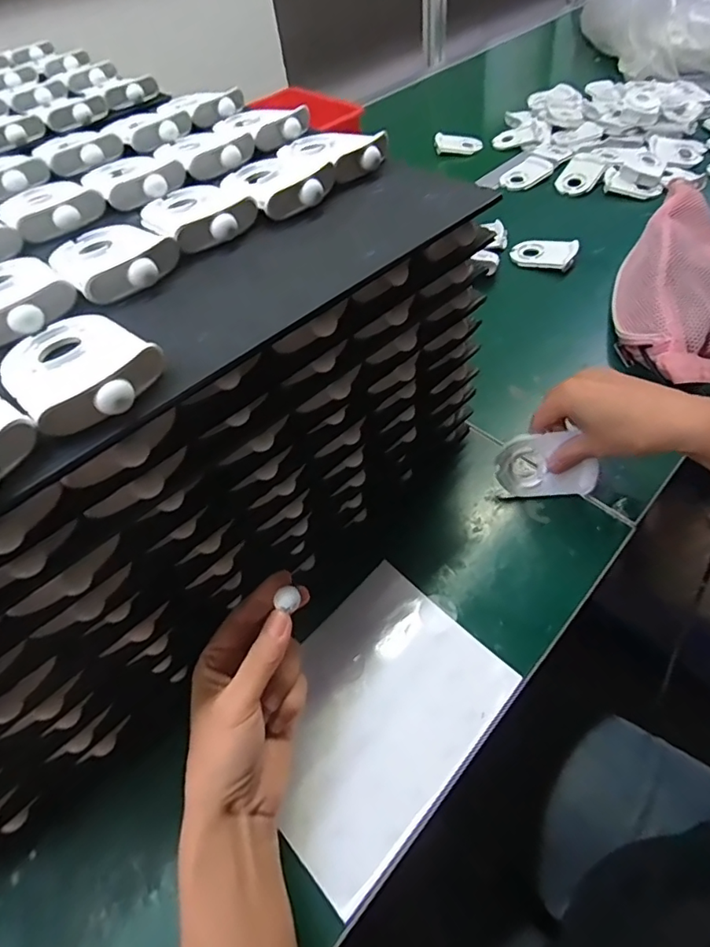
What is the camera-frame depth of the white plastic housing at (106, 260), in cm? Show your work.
Edge pixels: (70, 282), (171, 238)
Actual size across the line of sight ~ 6.5 cm
Size in the image = sqrt((171 - 70)**2 + (282 - 238)**2) = 110 px
Focal length ~ 520 px
Distance from the camera = focal length * actual size / size in the image = 520 * 6.5 / 110 = 30.7 cm
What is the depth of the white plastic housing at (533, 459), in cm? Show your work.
Edge pixels: (495, 466), (598, 463)
Actual size across the line of sight ~ 9.1 cm
Size in the image = sqrt((598 - 495)**2 + (466 - 463)**2) = 103 px
Distance from the camera = focal length * actual size / size in the image = 520 * 9.1 / 103 = 45.9 cm
